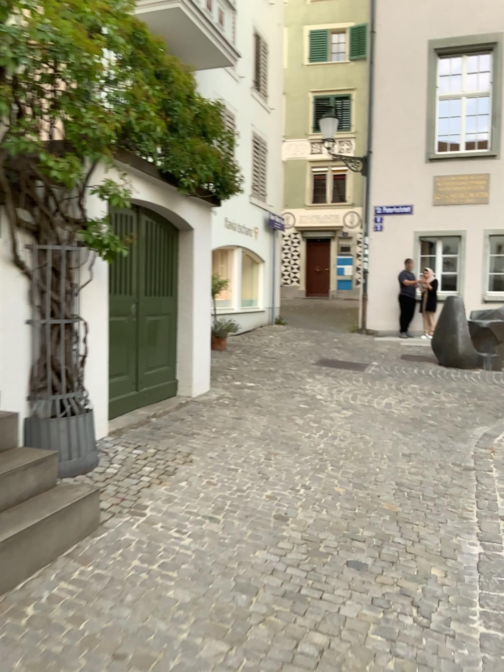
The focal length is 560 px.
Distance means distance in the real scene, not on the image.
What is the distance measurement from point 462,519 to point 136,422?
107 inches

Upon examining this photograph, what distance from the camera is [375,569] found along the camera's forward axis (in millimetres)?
2865

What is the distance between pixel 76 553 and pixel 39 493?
0.37 m

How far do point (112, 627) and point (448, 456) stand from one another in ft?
11.2

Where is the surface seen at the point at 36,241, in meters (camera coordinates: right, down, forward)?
(-1.37, -0.59, 3.57)

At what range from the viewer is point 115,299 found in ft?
15.2

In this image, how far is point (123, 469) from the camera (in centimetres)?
383

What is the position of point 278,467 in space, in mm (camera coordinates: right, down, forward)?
(185, 981, 4148)

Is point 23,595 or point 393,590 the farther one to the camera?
point 393,590

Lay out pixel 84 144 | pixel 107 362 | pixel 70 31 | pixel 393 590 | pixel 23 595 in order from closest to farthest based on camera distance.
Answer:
pixel 23 595 → pixel 393 590 → pixel 70 31 → pixel 84 144 → pixel 107 362

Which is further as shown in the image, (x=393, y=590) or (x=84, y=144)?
(x=84, y=144)

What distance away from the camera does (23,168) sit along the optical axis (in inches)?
136

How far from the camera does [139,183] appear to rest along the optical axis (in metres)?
4.77

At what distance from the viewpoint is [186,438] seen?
462 centimetres

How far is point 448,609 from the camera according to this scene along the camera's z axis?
260cm

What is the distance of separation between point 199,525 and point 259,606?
77 centimetres

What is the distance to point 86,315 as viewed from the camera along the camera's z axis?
4.18 meters

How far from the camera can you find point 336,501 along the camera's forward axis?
3.65 metres

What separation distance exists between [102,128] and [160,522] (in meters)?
2.44

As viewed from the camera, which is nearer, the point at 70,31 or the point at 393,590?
the point at 393,590

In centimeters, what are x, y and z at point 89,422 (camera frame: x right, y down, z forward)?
(-114, 62, 392)

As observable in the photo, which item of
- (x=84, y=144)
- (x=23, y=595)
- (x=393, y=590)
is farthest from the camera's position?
(x=84, y=144)

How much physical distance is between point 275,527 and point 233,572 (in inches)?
21.3
